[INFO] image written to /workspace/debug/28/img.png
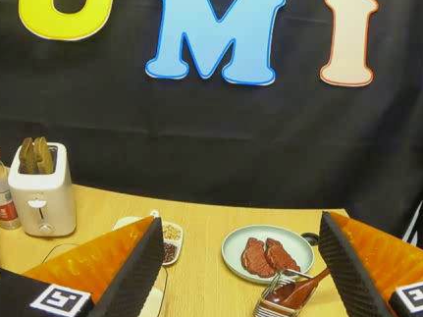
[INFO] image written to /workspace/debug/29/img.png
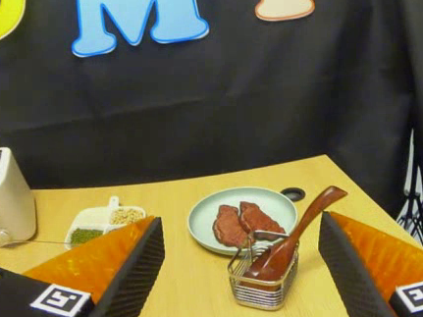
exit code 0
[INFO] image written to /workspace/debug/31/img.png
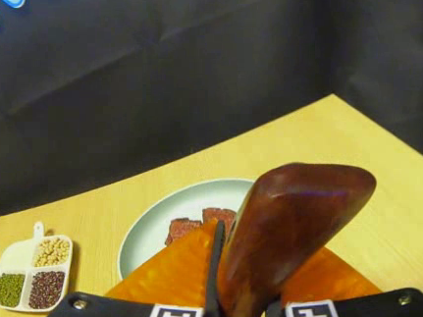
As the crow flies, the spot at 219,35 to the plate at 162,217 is 35.2cm.
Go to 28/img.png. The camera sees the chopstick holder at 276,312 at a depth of 44.8cm.
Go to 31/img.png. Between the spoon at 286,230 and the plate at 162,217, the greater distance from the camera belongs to the plate.
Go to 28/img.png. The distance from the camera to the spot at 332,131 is 88.5cm.
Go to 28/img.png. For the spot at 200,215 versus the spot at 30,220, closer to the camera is the spot at 30,220.
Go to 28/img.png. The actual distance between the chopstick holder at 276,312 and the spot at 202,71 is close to 64.4cm.
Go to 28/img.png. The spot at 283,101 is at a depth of 83.9cm.
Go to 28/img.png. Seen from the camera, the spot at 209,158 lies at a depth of 88.8cm.
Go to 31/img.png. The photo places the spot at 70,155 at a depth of 57.1cm.
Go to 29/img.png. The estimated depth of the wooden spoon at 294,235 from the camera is 38.8cm.
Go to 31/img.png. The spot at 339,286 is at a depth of 9.1cm.
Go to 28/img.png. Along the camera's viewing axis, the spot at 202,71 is 78.5cm out.
